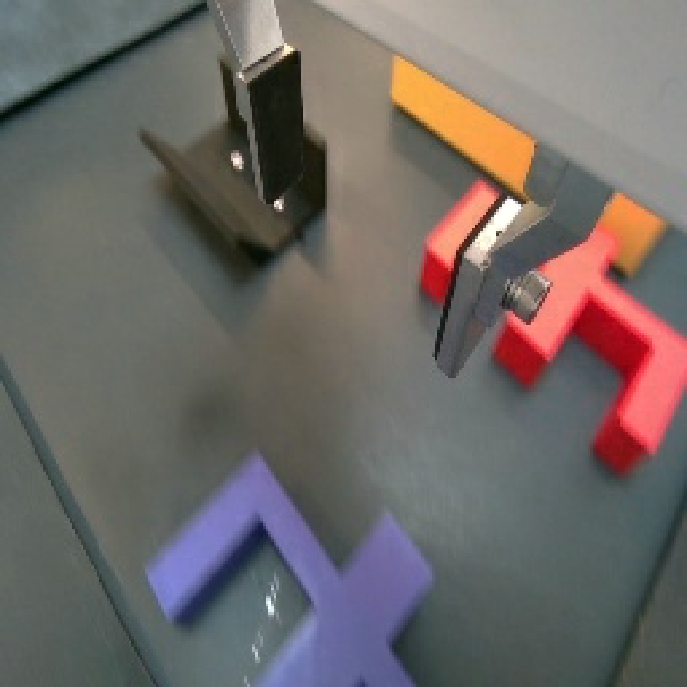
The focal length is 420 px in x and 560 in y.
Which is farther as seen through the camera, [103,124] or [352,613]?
[103,124]

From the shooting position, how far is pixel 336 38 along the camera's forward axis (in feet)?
1.45

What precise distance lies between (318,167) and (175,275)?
4.74 inches

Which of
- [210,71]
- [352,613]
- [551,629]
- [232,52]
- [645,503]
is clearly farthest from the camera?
[210,71]

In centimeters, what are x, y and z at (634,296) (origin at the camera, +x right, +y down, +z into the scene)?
(22.0, -2.6, 30.5)

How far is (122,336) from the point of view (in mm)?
284

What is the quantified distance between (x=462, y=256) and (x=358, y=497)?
155mm

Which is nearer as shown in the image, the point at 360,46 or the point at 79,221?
the point at 79,221

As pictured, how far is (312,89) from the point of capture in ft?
1.33

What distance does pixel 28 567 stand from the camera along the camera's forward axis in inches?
7.83

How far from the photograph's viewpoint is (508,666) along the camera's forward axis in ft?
0.68

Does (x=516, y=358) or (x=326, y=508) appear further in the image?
(x=516, y=358)

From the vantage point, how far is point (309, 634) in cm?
18.6

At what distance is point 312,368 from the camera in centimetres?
27.6

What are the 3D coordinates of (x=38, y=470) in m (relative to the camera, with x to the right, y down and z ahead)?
(-0.168, 0.054, 0.234)

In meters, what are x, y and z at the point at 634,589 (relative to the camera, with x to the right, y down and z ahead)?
(0.161, 0.100, 0.223)

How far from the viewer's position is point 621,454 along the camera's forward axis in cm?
24.1

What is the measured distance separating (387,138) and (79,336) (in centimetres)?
27.6

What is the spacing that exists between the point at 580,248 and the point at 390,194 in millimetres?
144

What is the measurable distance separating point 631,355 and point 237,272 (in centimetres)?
27.0

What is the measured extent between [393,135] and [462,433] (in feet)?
0.72

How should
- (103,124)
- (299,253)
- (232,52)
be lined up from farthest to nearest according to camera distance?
(103,124) → (299,253) → (232,52)

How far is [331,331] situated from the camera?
289mm
